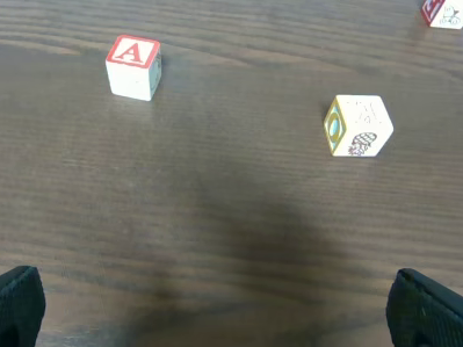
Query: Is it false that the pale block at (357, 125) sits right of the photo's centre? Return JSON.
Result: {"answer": "no"}
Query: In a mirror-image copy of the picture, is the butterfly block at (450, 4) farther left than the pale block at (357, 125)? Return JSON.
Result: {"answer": "yes"}
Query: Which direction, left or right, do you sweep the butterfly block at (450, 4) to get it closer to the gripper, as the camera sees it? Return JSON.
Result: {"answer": "left"}
